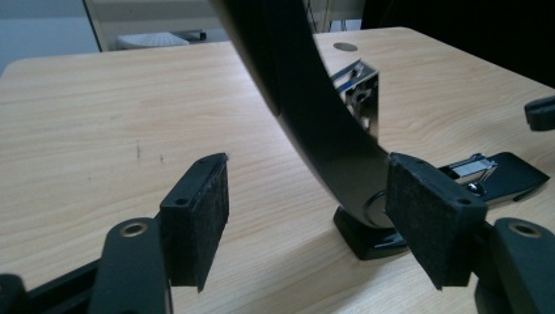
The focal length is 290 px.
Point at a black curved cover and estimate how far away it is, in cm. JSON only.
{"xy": [265, 22], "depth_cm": 8.5}
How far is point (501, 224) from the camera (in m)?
0.06
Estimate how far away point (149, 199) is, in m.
0.24
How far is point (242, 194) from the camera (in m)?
0.26
